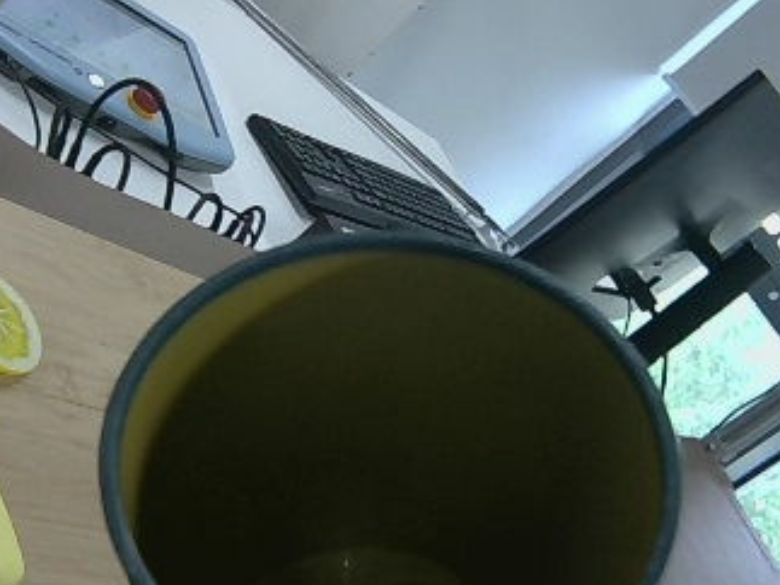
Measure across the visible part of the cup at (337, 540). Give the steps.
Real span ≈ 7.3 cm
Edges: (112, 540), (674, 540)
Apparent span = 674 − 112 = 562 px
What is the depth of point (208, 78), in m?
1.271
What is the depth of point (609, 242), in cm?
109.2
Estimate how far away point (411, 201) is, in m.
1.457
